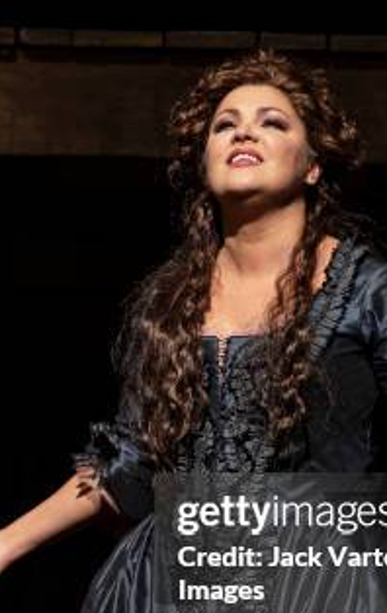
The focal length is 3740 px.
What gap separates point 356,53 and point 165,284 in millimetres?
1356

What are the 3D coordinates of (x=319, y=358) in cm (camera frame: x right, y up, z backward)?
(21, -8, -612)

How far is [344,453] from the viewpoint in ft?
20.2

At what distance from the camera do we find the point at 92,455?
6432 mm

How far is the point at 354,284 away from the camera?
6.24 metres

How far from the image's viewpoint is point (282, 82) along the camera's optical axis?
6.60 m

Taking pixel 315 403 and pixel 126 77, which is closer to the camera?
pixel 315 403

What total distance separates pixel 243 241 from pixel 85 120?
145 centimetres

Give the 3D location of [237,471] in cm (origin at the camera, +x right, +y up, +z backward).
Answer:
(7, -27, -609)

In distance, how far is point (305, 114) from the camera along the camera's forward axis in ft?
21.6

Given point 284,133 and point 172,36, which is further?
point 172,36

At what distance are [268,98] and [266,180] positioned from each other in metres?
0.26

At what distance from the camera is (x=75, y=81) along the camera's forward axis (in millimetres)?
7824

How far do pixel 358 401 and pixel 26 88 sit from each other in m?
1.87

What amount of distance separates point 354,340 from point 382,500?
277 millimetres

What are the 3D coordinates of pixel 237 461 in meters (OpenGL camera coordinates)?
(0.07, -0.25, -6.10)

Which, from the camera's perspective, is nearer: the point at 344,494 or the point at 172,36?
the point at 344,494

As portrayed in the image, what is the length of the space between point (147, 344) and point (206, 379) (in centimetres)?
17

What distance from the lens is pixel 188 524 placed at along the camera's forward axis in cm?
608

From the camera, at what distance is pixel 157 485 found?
6214mm

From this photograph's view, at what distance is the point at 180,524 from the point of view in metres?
6.10
